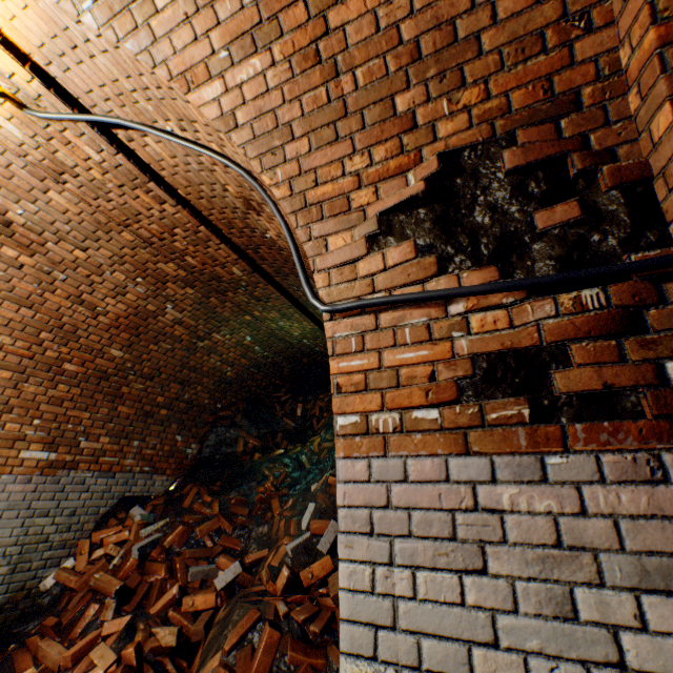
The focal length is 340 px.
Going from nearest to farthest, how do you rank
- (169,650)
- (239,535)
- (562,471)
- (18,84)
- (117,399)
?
(562,471)
(18,84)
(169,650)
(239,535)
(117,399)

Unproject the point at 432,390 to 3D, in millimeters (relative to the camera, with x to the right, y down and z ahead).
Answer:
(383, 216, 1341)

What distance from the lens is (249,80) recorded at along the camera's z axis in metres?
1.82

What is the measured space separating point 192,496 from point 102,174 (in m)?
3.88

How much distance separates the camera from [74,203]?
3.46 meters

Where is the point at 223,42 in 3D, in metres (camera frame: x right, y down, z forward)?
(-0.60, -1.56, 1.79)

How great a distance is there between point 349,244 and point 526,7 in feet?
3.85

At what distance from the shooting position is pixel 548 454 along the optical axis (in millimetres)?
1144

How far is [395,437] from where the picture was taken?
137cm

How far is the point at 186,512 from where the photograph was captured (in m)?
4.27

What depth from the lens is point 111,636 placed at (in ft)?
9.75

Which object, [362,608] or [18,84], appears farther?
[18,84]

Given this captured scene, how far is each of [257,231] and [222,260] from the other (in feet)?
2.57

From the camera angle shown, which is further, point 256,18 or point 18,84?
point 18,84

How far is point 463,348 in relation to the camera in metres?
1.36

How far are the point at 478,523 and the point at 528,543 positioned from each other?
149 mm

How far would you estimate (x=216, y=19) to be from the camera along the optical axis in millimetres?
1756

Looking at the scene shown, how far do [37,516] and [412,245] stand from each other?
5367 millimetres

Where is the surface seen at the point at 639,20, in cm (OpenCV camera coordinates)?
(103, -107, 114)

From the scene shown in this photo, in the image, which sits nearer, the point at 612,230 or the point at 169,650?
the point at 612,230

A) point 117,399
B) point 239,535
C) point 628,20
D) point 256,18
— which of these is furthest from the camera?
point 117,399

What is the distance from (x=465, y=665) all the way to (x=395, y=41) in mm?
2443

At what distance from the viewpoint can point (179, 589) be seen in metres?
3.46
